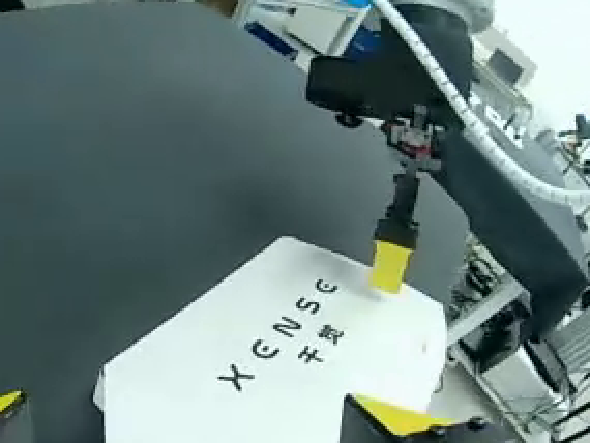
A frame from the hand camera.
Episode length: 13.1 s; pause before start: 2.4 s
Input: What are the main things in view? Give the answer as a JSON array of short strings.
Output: ["dark grey table", "white item with black lettering", "black robot arm with a yellow-tipped gripper", "white ribbed hose", "yellow and black gripper fingers at the bottom edge", "background equipment"]
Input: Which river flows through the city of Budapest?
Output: The Danube flows through Budapest.
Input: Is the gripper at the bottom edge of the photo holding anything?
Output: No object can be seen clearly held between its fingers, though the white item lies between and beneath them.
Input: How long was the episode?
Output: 13.1 s
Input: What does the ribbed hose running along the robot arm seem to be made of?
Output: White plastic
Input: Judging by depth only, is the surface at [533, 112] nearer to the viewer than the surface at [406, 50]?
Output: no
